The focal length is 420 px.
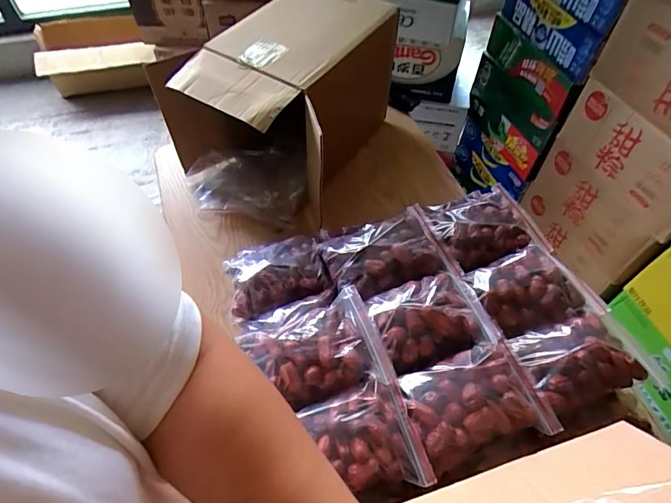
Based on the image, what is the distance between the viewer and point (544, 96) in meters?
1.264

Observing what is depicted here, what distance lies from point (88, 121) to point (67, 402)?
92.15 inches

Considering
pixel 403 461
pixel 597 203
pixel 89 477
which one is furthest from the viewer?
pixel 597 203

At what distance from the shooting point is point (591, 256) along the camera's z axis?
4.122 ft

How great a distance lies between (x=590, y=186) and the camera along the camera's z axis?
3.880ft

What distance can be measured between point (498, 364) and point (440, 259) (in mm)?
162

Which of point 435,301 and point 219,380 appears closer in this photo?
point 219,380

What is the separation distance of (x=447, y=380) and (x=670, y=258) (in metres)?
0.863

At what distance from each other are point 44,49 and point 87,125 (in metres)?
0.546

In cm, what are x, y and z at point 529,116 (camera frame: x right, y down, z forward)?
(62.8, -43.6, 137.0)

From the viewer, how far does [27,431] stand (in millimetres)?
176

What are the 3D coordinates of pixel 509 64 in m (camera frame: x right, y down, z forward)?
(0.583, -0.628, 1.421)

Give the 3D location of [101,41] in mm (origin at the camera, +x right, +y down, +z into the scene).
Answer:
(-1149, -1030, 2081)

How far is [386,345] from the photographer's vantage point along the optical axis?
520 mm

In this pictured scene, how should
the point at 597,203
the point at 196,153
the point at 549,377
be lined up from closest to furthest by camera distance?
the point at 549,377 < the point at 196,153 < the point at 597,203

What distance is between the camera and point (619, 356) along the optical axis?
514 mm

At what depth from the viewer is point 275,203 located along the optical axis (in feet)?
2.685

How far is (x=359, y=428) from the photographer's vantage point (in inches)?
17.56

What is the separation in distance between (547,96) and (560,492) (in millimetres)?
1204

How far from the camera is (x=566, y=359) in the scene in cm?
50.7

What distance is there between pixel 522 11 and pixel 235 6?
915mm

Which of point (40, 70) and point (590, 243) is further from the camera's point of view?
point (40, 70)

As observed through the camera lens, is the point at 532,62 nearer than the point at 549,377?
No
